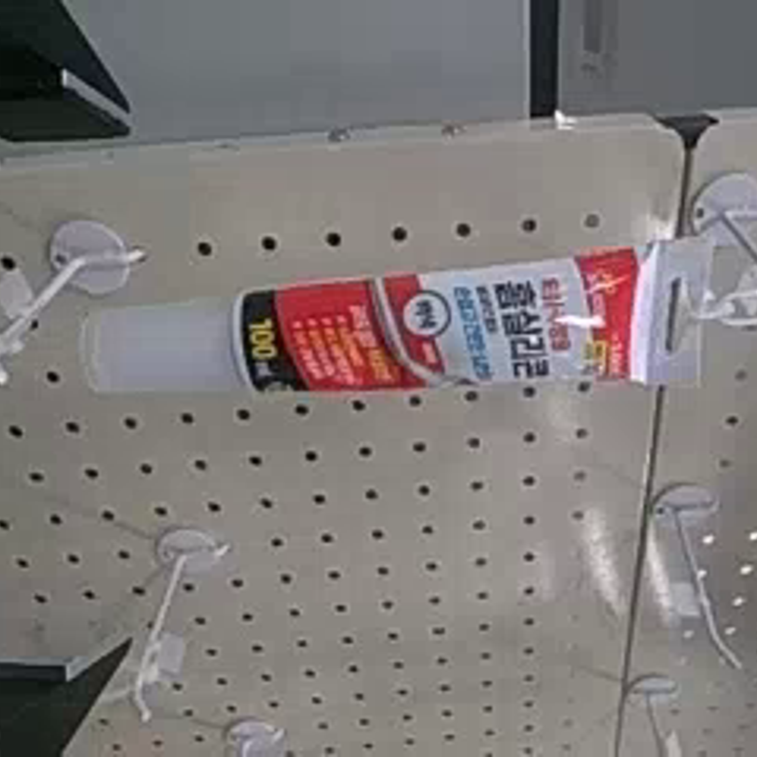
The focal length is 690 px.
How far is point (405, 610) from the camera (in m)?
0.425
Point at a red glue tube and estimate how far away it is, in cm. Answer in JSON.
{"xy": [585, 316], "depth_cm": 22.2}
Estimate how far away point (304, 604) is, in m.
0.415
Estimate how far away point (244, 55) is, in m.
0.291
